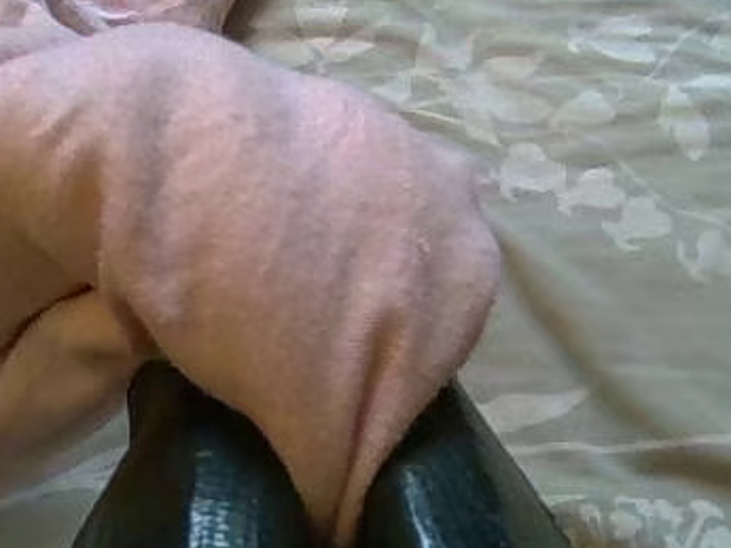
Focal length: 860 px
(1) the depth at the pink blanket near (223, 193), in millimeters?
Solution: 65
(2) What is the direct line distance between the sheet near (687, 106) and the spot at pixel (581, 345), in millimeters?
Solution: 131
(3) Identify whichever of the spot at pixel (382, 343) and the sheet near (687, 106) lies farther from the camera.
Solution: sheet near (687, 106)
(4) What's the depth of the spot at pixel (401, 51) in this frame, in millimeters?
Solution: 395
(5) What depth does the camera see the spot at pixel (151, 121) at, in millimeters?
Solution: 70
